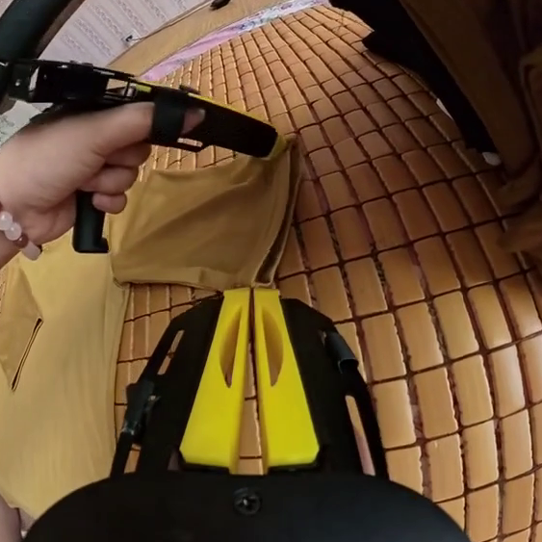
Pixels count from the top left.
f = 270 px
[request] How far off is the surface at (394, 119) from whoever took this picture?
[reply] 235 millimeters
[request] Quick one: the surface at (413, 325) or the surface at (111, 264), which is farther out from the camera?
[reply] the surface at (111, 264)
[request] Which is farther from the spot the photo was taken from, the surface at (421, 270) or the surface at (112, 430)?
[reply] the surface at (112, 430)
[request] What's the distance from my viewpoint to the surface at (78, 293)?
[reply] 319 millimeters
[request] How far back from the lens is the surface at (193, 164)?
[reply] 323 millimeters
